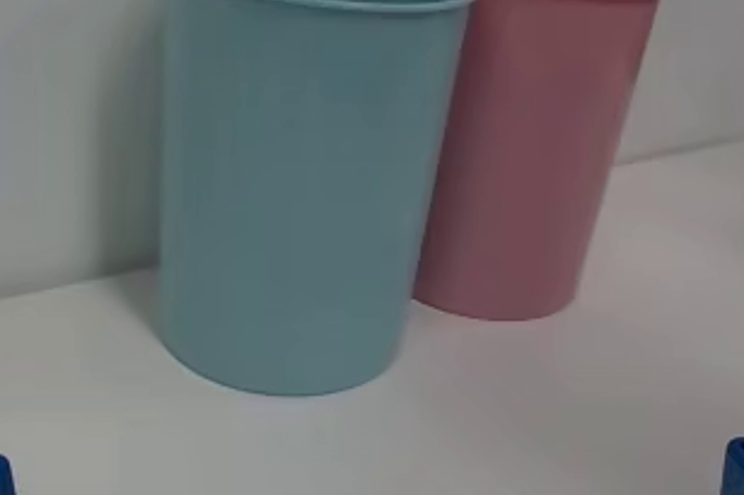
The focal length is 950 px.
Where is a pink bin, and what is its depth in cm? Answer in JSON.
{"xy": [549, 66], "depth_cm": 54.2}
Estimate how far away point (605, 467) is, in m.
0.485
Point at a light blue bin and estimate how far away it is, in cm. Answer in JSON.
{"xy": [303, 124], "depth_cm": 44.4}
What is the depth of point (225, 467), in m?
0.451
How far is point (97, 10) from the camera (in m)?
0.534
